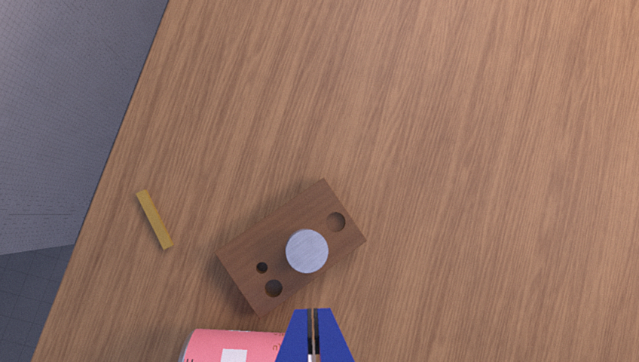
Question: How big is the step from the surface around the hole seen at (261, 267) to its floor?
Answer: 0.014 m.

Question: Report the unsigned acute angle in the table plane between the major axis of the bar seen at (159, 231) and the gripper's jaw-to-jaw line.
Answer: 65 deg.

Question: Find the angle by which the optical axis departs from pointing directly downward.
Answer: 9 deg.

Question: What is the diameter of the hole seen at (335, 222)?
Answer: 0.020 m.

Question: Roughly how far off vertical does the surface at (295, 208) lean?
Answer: 90 deg.

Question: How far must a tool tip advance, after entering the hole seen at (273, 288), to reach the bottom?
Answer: 0.011 m.

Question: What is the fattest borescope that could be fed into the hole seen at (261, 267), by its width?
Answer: 0.011 m.

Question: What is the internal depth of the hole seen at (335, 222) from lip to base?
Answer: 0.006 m.

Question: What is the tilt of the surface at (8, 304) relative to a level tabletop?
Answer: 0 deg.

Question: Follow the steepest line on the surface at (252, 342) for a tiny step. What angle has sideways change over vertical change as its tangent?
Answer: 20 deg.

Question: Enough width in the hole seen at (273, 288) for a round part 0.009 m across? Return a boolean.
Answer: True

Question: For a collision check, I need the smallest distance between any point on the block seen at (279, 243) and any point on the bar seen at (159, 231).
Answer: 0.042 m.

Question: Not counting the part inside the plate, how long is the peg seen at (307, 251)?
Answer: 0.024 m.

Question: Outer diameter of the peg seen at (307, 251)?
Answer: 0.038 m.

